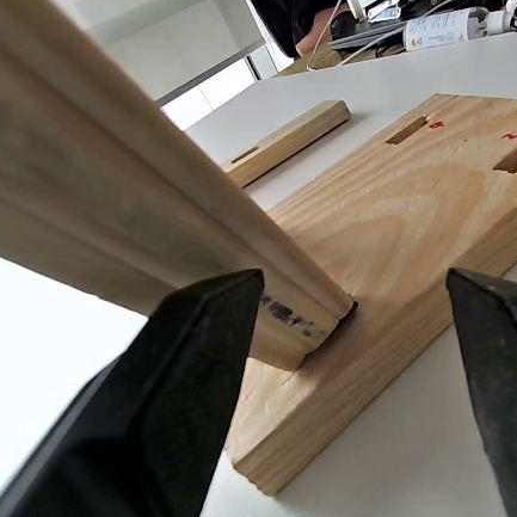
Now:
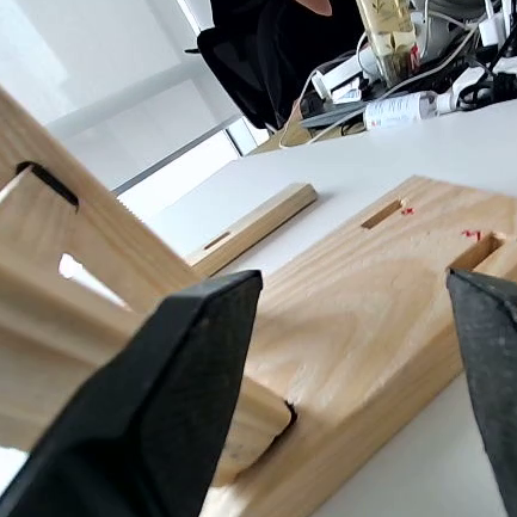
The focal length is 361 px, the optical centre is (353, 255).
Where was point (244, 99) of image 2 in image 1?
[270, 19]
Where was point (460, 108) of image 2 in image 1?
[514, 27]
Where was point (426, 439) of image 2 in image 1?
hidden
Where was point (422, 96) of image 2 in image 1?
[471, 12]
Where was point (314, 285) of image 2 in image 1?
[350, 194]
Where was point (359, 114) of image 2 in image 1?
[398, 32]
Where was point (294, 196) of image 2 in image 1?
[325, 113]
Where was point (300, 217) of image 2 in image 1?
[331, 137]
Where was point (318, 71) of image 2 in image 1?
out of view
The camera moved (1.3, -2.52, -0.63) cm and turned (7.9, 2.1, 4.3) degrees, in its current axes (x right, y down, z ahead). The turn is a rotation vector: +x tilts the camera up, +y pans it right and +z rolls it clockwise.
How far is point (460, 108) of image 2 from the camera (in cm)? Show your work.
Same point in image 1: (514, 27)
Lens distortion: small
Without the rotation = (514, 27) rotated by (-7.9, -2.1, -4.3) degrees = (473, 84)
Shift in y = 84 − 108 = -24 px
Pixels from centre = 84 − 255 = -171 px
Depth = (focal length × move down − pixels from centre × move ahead) / shift = (361 × (-2.52) − (-171) × (-0.63)) / (-24) = (-909.72 − 107.73) / (-24) = -1017.45 / (-24) = 42.4 cm
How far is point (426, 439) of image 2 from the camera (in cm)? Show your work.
Same point in image 1: hidden, so can't triangulate
Estimated depth ≈ 15.4 cm
